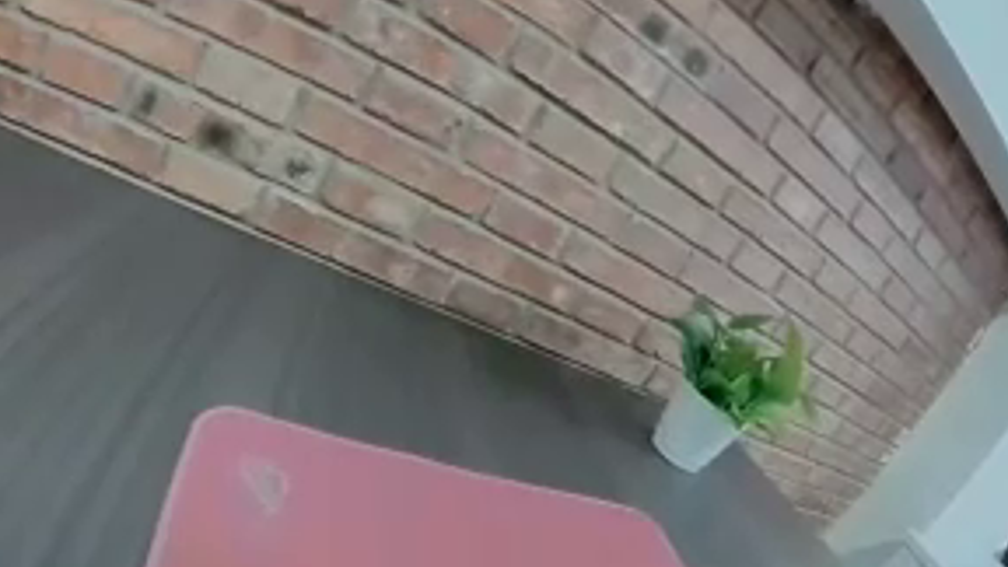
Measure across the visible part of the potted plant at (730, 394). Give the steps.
Physical size ≈ 14.7 cm
Edges: (680, 383), (796, 409)
Size in the image = √((796 - 680)² + (409 - 383)²) = 119 px
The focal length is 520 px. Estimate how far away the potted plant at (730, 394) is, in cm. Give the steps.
Depth = focal length · physical size / size in the image = 520 · 14.7 / 119 = 64.2 cm
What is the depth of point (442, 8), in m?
0.514
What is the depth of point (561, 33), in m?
0.560
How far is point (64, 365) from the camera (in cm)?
25.3
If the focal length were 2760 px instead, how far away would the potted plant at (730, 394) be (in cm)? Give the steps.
Depth = focal length · physical size / size in the image = 2760 · 14.7 / 119 = 340.9 cm
